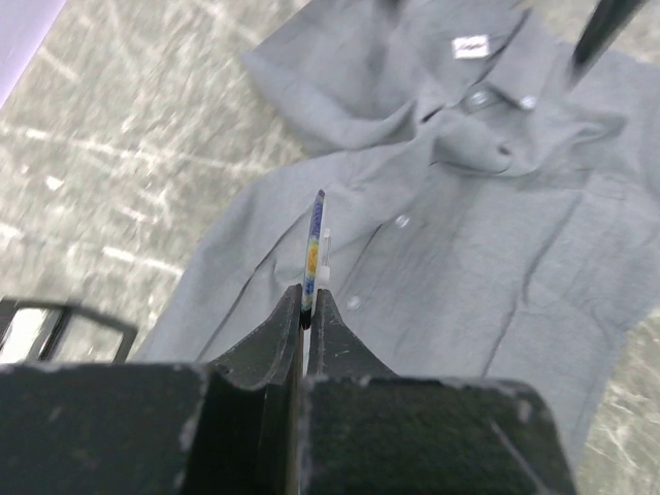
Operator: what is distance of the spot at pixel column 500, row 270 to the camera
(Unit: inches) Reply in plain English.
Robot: The spot at pixel column 500, row 270 has a depth from the camera of 14.3 inches.
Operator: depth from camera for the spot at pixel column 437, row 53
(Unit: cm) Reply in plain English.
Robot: In camera coordinates, the spot at pixel column 437, row 53 has a depth of 40.3 centimeters.
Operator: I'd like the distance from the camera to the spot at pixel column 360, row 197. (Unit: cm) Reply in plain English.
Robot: The camera sees the spot at pixel column 360, row 197 at a depth of 28.8 centimeters.
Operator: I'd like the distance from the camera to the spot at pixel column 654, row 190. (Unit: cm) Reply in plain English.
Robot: From the viewpoint of this photo, the spot at pixel column 654, row 190 is 36.6 centimeters away.
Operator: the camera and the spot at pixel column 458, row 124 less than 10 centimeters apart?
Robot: No
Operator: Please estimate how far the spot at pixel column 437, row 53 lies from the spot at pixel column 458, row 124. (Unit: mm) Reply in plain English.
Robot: The direct distance between the spot at pixel column 437, row 53 and the spot at pixel column 458, row 124 works out to 174 millimeters.
